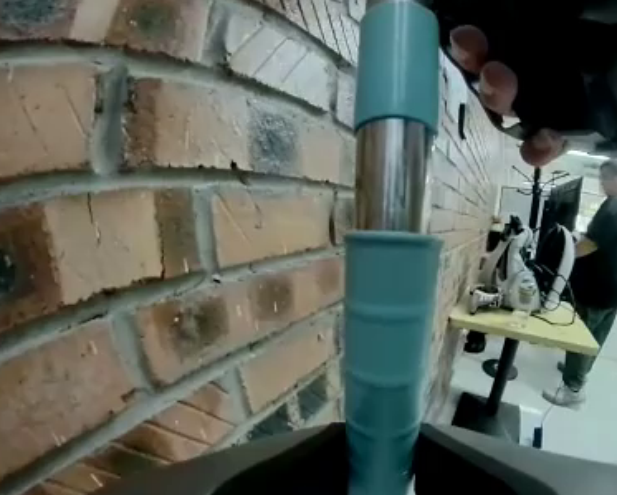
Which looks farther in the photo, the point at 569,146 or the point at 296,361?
the point at 296,361

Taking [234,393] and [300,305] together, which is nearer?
[234,393]

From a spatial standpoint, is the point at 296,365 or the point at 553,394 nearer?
the point at 296,365

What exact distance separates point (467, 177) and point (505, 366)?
0.956m

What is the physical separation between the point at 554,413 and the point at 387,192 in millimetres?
2045

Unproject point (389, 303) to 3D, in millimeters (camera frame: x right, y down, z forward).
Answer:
(20, 14, 58)

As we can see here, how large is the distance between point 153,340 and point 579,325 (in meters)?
1.340

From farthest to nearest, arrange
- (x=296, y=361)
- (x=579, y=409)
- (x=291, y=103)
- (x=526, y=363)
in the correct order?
(x=526, y=363) → (x=579, y=409) → (x=296, y=361) → (x=291, y=103)

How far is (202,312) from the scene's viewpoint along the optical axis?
152mm

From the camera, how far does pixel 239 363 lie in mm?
171

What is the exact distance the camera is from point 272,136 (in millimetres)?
182

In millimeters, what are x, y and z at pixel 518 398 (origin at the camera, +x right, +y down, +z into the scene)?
(1402, 982, 1085)

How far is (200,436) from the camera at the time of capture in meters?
0.142

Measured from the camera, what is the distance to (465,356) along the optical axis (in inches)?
66.07

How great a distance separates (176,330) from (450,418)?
1.603 metres

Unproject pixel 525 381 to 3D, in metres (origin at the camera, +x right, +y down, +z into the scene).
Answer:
(1.608, 0.957, 1.223)

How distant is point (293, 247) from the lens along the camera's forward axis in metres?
0.209

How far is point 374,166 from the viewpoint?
0.060 metres

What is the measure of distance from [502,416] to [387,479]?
1.665 m

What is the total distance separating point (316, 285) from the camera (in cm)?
23.4

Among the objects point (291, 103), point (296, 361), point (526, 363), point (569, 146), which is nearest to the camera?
point (569, 146)

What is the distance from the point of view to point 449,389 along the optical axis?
131.8 centimetres

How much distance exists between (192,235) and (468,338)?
2265mm
